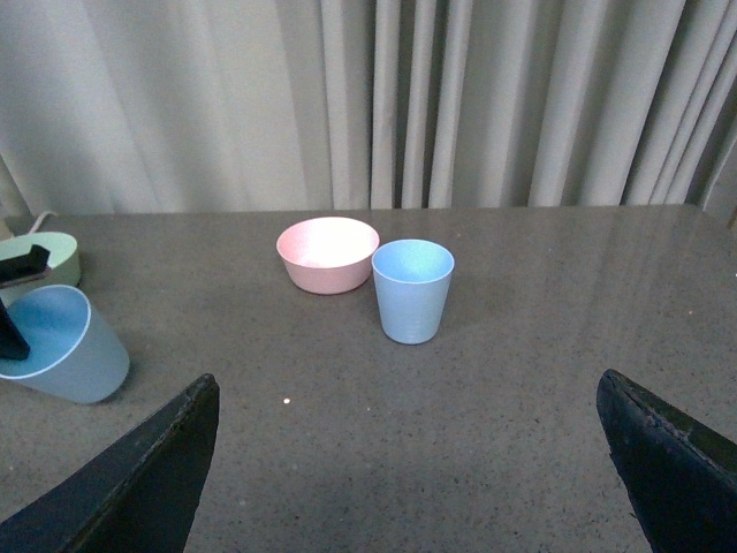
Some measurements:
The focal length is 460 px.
Ignoring left-right and up-down, how far ahead of the fingers along the tool axis is the blue cup at (412, 270), in inches? Round it. 13
If the gripper were to line up with the blue cup at (412, 270), would it shift left or right? right
